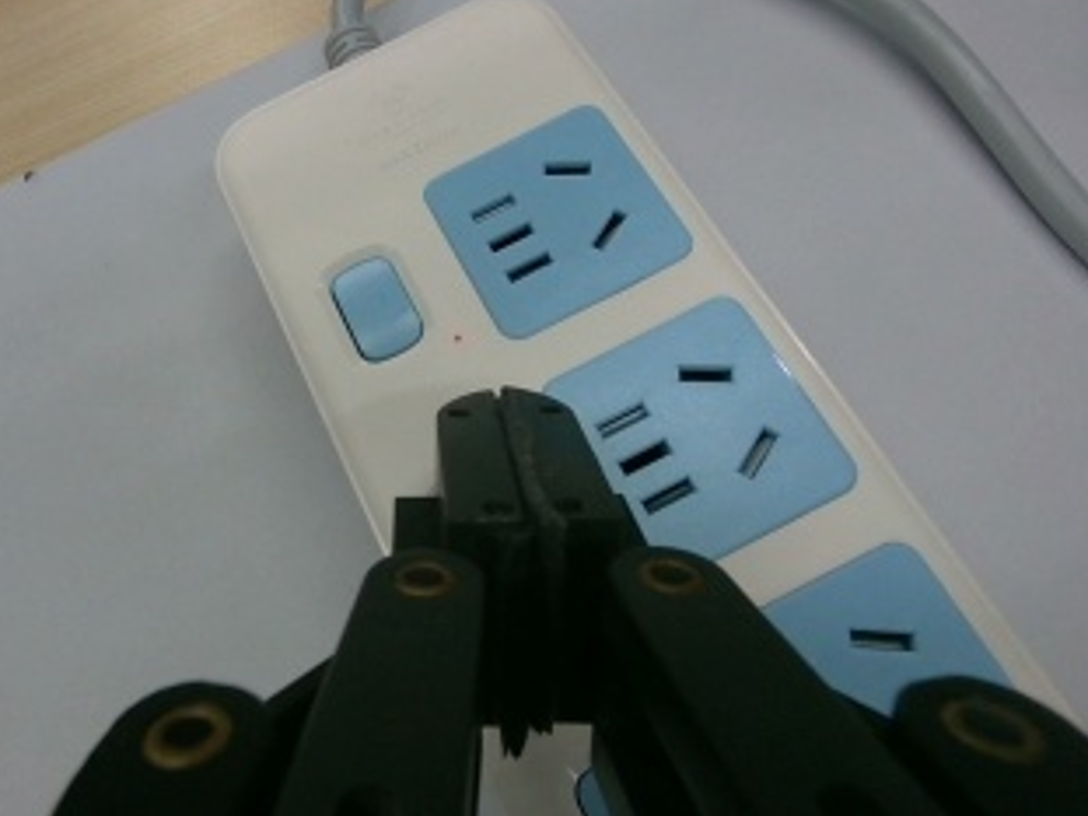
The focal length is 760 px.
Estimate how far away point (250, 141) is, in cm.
14.1
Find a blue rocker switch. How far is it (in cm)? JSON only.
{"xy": [383, 320], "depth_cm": 12.5}
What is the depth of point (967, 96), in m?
0.15
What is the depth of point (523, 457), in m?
0.09
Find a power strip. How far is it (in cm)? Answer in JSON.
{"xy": [491, 253], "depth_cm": 12.5}
